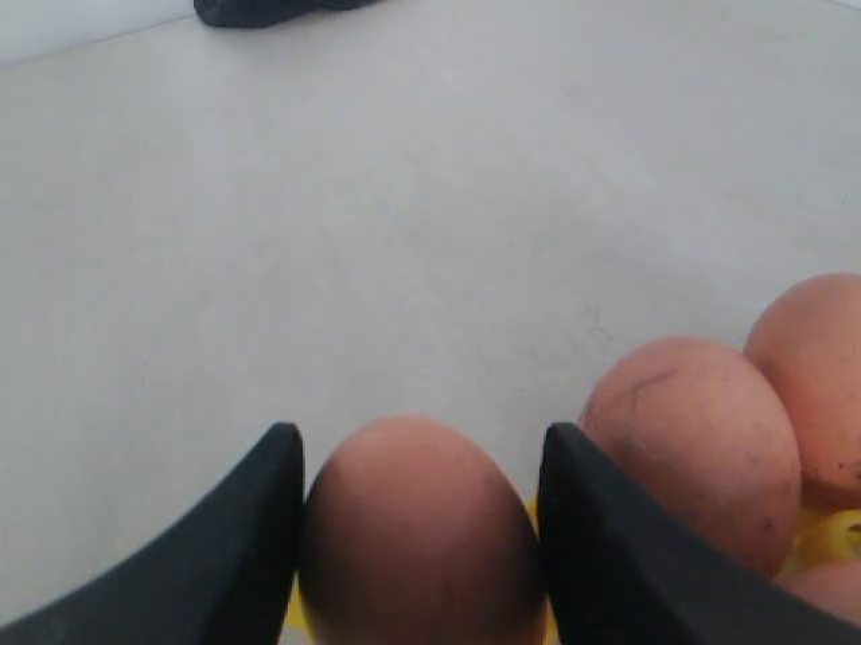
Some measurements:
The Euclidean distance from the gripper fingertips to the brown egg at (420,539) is 2.1 centimeters.
